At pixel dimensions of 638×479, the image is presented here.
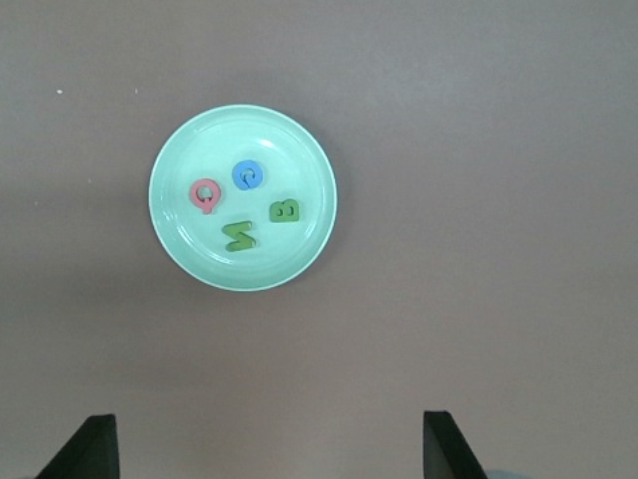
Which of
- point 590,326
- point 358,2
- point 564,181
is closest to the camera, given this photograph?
point 358,2

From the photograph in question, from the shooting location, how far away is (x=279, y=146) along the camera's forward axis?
0.551m

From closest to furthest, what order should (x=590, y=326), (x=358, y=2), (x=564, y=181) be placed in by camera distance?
(x=358, y=2) < (x=564, y=181) < (x=590, y=326)

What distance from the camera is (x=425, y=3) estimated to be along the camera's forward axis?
1.740 ft

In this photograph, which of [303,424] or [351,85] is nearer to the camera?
[351,85]

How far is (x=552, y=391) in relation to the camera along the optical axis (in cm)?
62.8

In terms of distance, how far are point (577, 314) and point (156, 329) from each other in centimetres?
48.8

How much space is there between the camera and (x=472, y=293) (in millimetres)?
599

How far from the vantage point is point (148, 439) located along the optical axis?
2.054ft

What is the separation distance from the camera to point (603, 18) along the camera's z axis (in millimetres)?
539

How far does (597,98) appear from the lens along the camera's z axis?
556 mm

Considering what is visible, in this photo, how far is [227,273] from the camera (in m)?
0.573

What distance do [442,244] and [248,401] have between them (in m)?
0.293

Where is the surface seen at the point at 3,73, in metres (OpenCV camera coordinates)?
(-0.333, -0.175, 0.531)

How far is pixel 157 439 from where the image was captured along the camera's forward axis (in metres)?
0.626

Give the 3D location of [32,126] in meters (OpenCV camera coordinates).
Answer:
(-0.307, -0.121, 0.544)

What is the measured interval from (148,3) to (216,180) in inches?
7.61

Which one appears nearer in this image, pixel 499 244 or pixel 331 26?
pixel 331 26

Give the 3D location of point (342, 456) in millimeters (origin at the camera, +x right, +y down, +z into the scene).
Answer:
(28, 266, 638)

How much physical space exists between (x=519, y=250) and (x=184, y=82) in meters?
0.411

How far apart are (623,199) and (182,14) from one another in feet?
1.695

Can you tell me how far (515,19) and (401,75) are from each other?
0.130 metres

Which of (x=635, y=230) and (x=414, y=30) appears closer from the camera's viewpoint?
(x=414, y=30)
